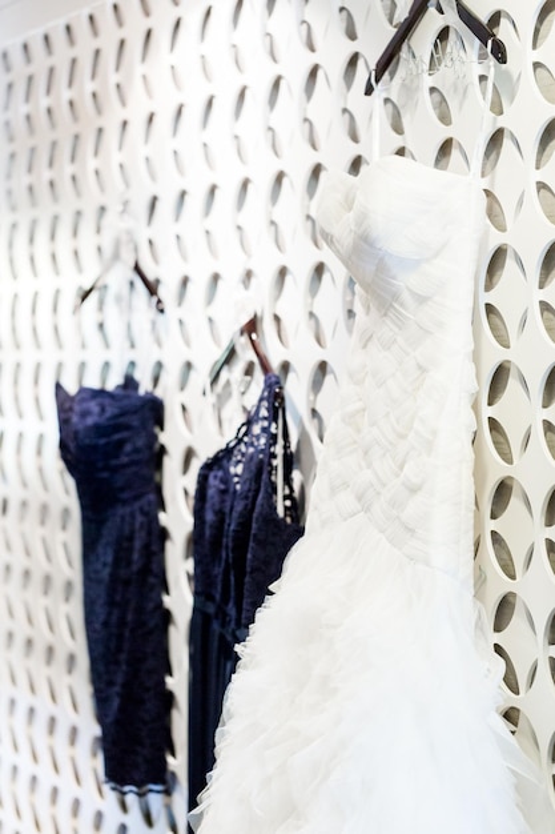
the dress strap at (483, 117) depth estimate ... 252 cm
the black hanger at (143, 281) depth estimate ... 340 cm
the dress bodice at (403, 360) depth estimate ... 250 cm
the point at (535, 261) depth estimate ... 245 cm
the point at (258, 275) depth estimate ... 311 cm
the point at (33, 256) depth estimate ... 381 cm
